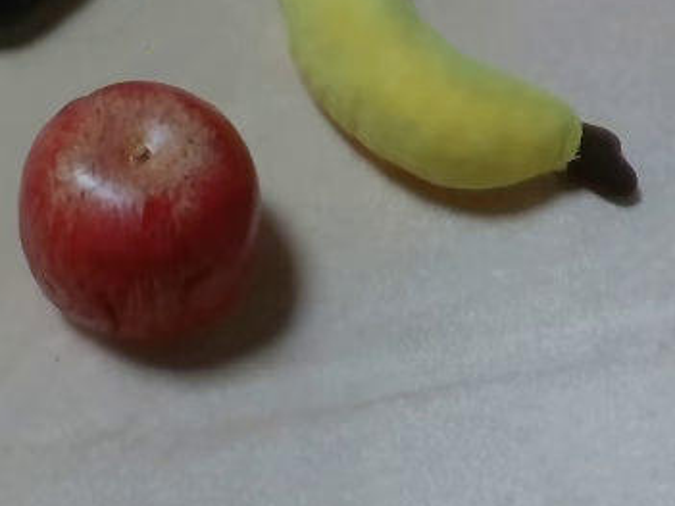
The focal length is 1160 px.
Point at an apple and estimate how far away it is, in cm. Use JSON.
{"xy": [137, 179], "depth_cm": 32.9}
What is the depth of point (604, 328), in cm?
38.8
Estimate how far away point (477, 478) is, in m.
0.36
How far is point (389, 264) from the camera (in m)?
0.40
